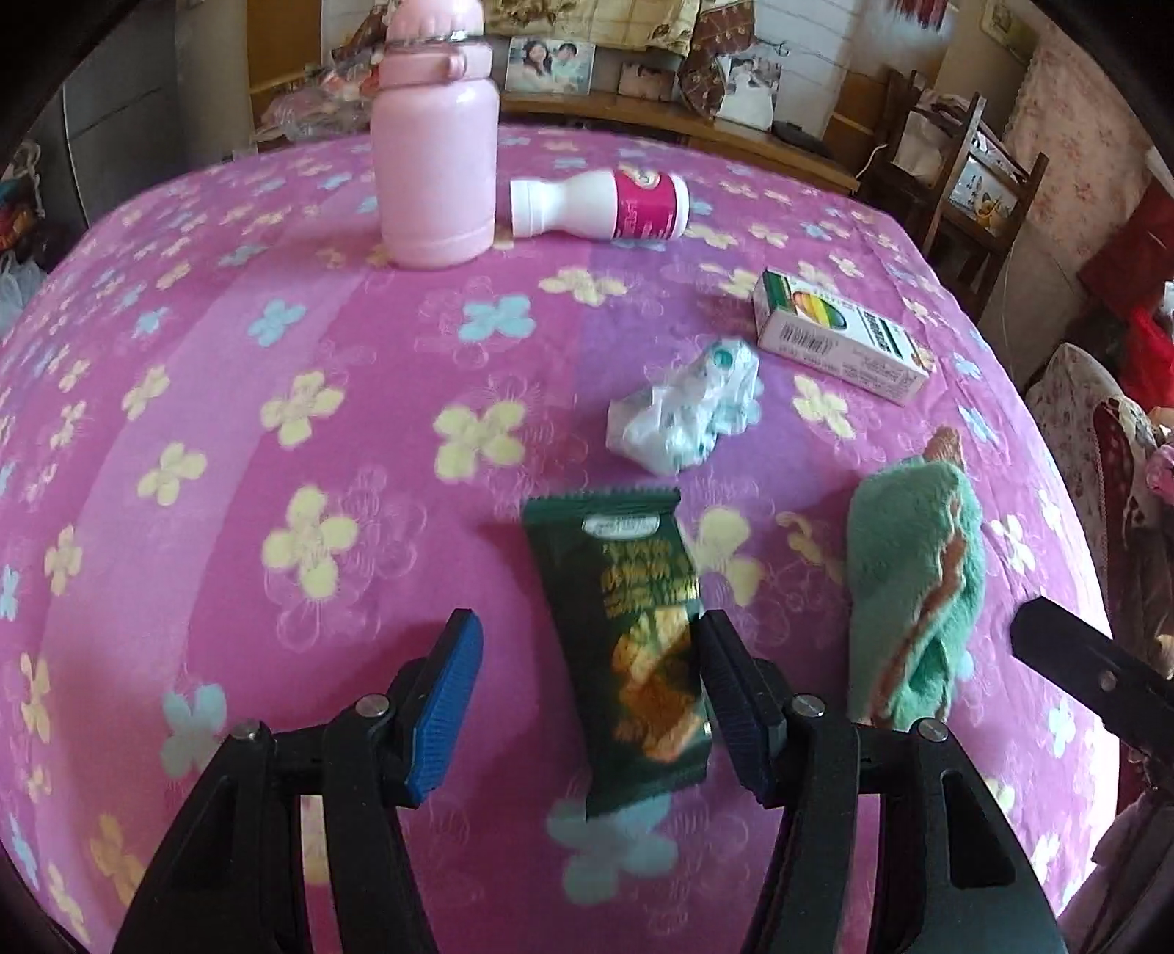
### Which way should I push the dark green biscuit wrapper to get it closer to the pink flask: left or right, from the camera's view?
Left

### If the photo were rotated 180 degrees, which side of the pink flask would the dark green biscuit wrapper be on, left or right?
Left

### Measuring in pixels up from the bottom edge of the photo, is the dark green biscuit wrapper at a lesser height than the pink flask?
Yes

